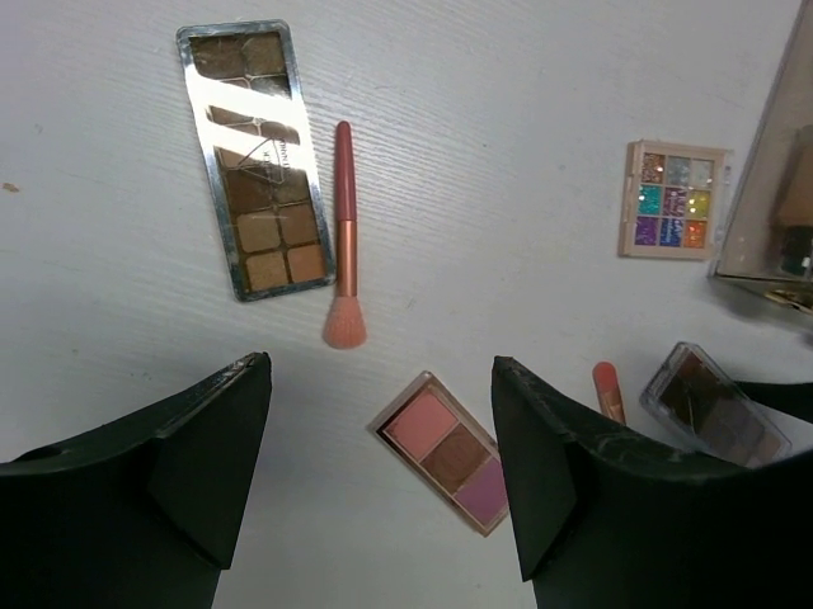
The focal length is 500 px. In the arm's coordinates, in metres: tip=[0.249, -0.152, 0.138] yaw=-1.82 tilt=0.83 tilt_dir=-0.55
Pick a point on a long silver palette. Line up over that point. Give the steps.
Long silver palette: pixel (255, 160)
Where the gripper would land: (315, 316)
Gap right in the picture ≈ -0.028 m
Gap up in the picture ≈ 0.079 m
Picture right, in the arm's axes = (cos(yaw), sin(yaw)) = (cos(-1.82), sin(-1.82)) = (-0.247, -0.969)
Picture up, in the arm's axes = (-sin(yaw), cos(yaw)) = (0.969, -0.247)
Move = gap right × picture right + gap up × picture up = -0.028 × (-0.247, -0.969) + 0.079 × (0.969, -0.247) = (0.083, 0.008) m
Target = tip + move = (0.249, -0.152) + (0.083, 0.008) = (0.332, -0.144) m
Length of the move = √(0.083² + 0.008²) = 0.083 m
Lined up before the move (within 0.02 m)? 0.083 ≥ 0.02, so no
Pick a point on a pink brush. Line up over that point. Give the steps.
Pink brush: pixel (343, 236)
Where the gripper would land: (315, 316)
Gap right in the picture ≈ 0.014 m
Gap up in the picture ≈ 0.043 m
Picture right, in the arm's axes = (cos(yaw), sin(yaw)) = (cos(-1.82), sin(-1.82)) = (-0.247, -0.969)
Picture up, in the arm's axes = (-sin(yaw), cos(yaw)) = (0.969, -0.247)
Move = gap right × picture right + gap up × picture up = 0.014 × (-0.247, -0.969) + 0.043 × (0.969, -0.247) = (0.038, -0.024) m
Target = tip + move = (0.249, -0.152) + (0.038, -0.024) = (0.287, -0.176) m
Length of the move = √(0.038² + (-0.024)²) = 0.045 m
Lined up before the move (within 0.02 m)? 0.045 ≥ 0.02, so no
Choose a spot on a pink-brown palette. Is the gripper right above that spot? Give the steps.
Pink-brown palette: pixel (451, 451)
Where the gripper would land: (315, 316)
Gap right in the picture ≈ 0.079 m
Gap up in the picture ≈ -0.082 m
Picture right, in the arm's axes = (cos(yaw), sin(yaw)) = (cos(-1.82), sin(-1.82)) = (-0.247, -0.969)
Picture up, in the arm's axes = (-sin(yaw), cos(yaw)) = (0.969, -0.247)
Move = gap right × picture right + gap up × picture up = 0.079 × (-0.247, -0.969) + (-0.082) × (0.969, -0.247) = (-0.099, -0.056) m
Target = tip + move = (0.249, -0.152) + (-0.099, -0.056) = (0.150, -0.208) m
Length of the move = √((-0.099)² + (-0.056)²) = 0.114 m
Lined up (within 0.02 m)? 0.114 ≥ 0.02, so no
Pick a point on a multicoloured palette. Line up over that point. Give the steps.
Multicoloured palette: pixel (675, 199)
Where the gripper would land: (315, 316)
Gap right in the picture ≈ 0.227 m
Gap up in the picture ≈ 0.070 m
Picture right, in the arm's axes = (cos(yaw), sin(yaw)) = (cos(-1.82), sin(-1.82)) = (-0.247, -0.969)
Picture up, in the arm's axes = (-sin(yaw), cos(yaw)) = (0.969, -0.247)
Move = gap right × picture right + gap up × picture up = 0.227 × (-0.247, -0.969) + 0.070 × (0.969, -0.247) = (0.012, -0.237) m
Target = tip + move = (0.249, -0.152) + (0.012, -0.237) = (0.261, -0.389) m
Length of the move = √(0.012² + (-0.237)²) = 0.237 m
Lined up before the move (within 0.02 m)? 0.237 ≥ 0.02, so no
